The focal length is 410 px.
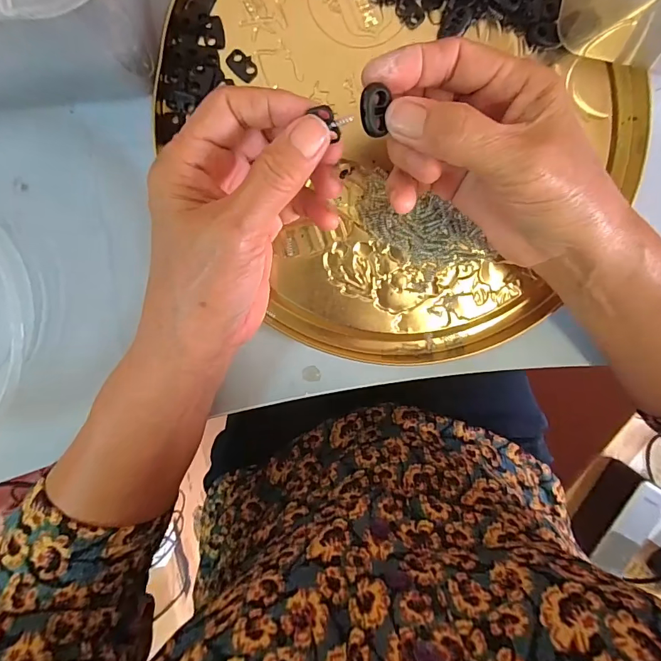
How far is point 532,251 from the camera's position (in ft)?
0.66

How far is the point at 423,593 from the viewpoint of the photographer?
23.4 cm

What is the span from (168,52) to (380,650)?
0.32 m

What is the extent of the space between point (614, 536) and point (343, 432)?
0.42 m

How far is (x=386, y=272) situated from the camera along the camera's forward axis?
10.47 inches

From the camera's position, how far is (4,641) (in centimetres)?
22.9

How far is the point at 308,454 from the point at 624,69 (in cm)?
37.2

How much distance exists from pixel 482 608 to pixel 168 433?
0.18m

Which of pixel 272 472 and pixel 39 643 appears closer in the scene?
pixel 39 643

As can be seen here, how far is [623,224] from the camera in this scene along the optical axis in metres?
0.18

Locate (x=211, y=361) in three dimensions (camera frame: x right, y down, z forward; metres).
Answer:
(-0.057, 0.013, 0.206)

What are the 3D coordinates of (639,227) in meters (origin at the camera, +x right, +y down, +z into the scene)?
(0.148, -0.051, 0.188)

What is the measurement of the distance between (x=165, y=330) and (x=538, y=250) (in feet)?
0.59

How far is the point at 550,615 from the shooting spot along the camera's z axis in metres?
0.21

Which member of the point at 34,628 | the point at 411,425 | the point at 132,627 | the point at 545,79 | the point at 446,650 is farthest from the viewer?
the point at 411,425

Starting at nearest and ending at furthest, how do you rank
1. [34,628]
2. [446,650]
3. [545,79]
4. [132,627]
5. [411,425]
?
[545,79] → [446,650] → [34,628] → [132,627] → [411,425]

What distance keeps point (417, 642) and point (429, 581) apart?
0.03 meters

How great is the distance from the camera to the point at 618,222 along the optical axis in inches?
7.20

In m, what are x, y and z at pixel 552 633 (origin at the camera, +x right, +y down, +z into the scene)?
(0.100, 0.132, 0.205)

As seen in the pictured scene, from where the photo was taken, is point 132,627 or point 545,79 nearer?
point 545,79

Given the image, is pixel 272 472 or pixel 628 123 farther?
pixel 272 472

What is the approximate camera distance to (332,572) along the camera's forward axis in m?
0.24

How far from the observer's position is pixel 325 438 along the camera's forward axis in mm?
386
